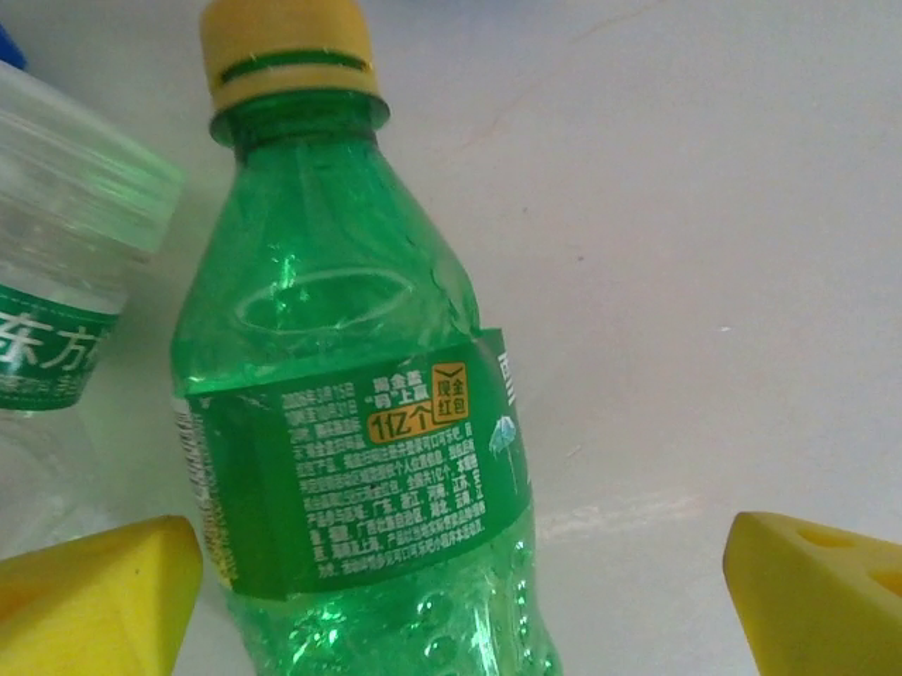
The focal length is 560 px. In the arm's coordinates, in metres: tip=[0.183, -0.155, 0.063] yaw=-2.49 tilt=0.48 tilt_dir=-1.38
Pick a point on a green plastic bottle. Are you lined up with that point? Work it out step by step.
Green plastic bottle: pixel (353, 479)
Spot straight below the gripper: (460, 543)
Error right in the picture ≈ -0.018 m
Error up in the picture ≈ 0.015 m
Picture right, in the arm's axes = (cos(yaw), sin(yaw)) = (cos(-2.49), sin(-2.49)) = (-0.795, -0.606)
Picture up, in the arm's axes = (-sin(yaw), cos(yaw)) = (0.606, -0.795)
Move = error right · picture right + error up · picture up = -0.018 · (-0.795, -0.606) + 0.015 · (0.606, -0.795) = (0.023, -0.001) m
Goal = tip + move = (0.183, -0.155) + (0.023, -0.001) = (0.206, -0.156) m
Length of the move = √(0.023² + (-0.001)²) = 0.023 m
Lined up (within 0.02 m)? 0.023 ≥ 0.02, so no
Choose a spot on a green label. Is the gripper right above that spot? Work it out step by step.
Green label: pixel (54, 347)
Spot straight below the gripper: (460, 543)
Error right in the picture ≈ -0.065 m
Error up in the picture ≈ 0.035 m
Picture right, in the arm's axes = (cos(yaw), sin(yaw)) = (cos(-2.49), sin(-2.49)) = (-0.795, -0.606)
Picture up, in the arm's axes = (-sin(yaw), cos(yaw)) = (0.606, -0.795)
Move = error right · picture right + error up · picture up = -0.065 · (-0.795, -0.606) + 0.035 · (0.606, -0.795) = (0.073, 0.012) m
Goal = tip + move = (0.183, -0.155) + (0.073, 0.012) = (0.256, -0.143) m
Length of the move = √(0.073² + 0.012²) = 0.074 m
Lined up (within 0.02 m)? 0.074 ≥ 0.02, so no
